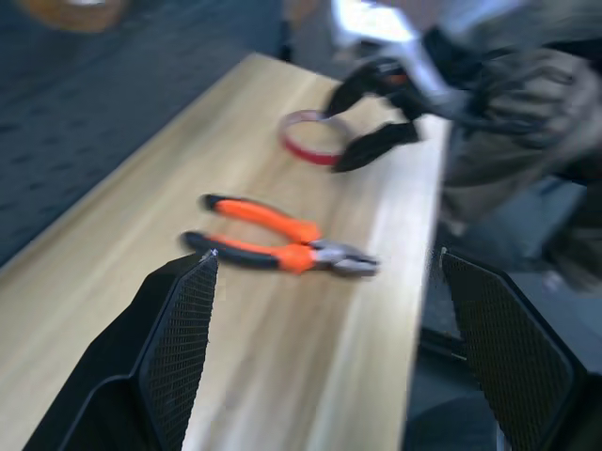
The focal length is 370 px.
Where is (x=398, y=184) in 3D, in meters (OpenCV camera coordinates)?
(0.102, -0.045, 0.389)

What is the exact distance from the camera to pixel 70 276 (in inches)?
10.23

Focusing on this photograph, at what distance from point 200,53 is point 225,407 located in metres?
0.358

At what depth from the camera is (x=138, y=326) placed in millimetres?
66

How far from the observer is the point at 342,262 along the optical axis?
29.4 cm

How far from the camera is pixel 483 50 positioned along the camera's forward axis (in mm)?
283

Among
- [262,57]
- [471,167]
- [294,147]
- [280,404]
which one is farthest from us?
[471,167]

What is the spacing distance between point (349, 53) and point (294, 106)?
19.6 centimetres

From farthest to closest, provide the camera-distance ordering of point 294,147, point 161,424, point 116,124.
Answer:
point 294,147 → point 116,124 → point 161,424

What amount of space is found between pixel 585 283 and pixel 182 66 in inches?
39.25

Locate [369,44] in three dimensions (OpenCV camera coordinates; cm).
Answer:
(4.9, -13.3, 26.7)

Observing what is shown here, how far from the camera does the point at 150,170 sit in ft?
1.126

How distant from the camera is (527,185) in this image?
819 millimetres

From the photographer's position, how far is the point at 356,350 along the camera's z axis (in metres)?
0.258

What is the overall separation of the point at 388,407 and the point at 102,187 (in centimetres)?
28.4

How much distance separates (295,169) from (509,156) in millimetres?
631

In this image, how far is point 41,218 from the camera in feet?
0.899

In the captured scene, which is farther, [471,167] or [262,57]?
[471,167]

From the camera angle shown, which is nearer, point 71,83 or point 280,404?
point 280,404

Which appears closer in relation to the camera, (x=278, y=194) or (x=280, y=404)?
(x=280, y=404)

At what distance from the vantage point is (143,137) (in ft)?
1.178

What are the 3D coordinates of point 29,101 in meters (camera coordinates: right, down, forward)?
(-0.171, -0.079, 0.231)

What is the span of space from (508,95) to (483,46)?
63.4cm
